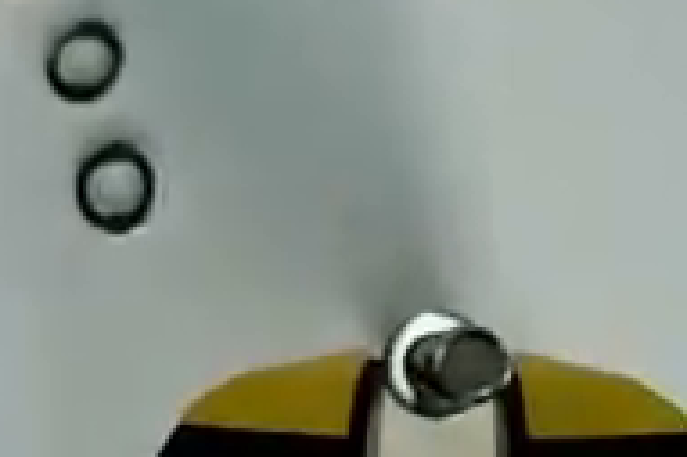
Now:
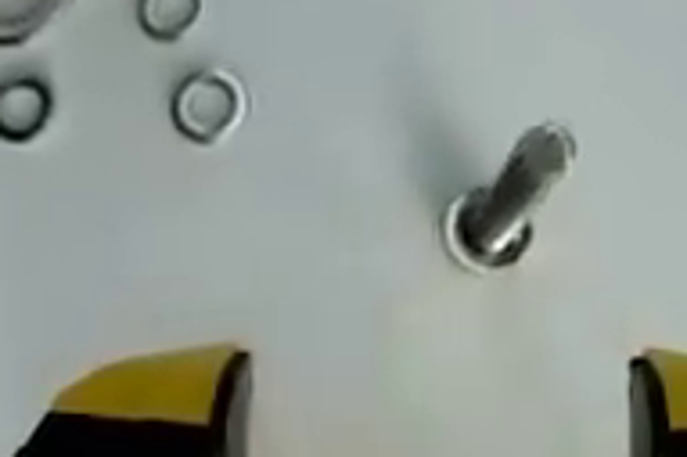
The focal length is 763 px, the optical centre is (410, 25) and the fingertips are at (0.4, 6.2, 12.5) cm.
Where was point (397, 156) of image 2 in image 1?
[342, 212]
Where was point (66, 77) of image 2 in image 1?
out of view
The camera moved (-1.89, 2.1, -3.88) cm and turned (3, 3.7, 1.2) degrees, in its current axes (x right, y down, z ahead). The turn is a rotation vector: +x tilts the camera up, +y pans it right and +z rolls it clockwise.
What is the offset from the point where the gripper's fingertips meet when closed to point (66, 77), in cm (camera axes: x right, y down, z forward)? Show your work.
In image 1: out of view, so can't triangulate
Estimated depth ≈ 17.6 cm
Right of the camera ≈ -8.5 cm
Down from the camera ≈ 1.3 cm
Offset = (right, down, depth) − fingertips = (-8.5, 1.3, 17.6) − (0.4, 6.2, 12.5) = (-8.9, -4.9, 5.1) cm
Between the fingers? no
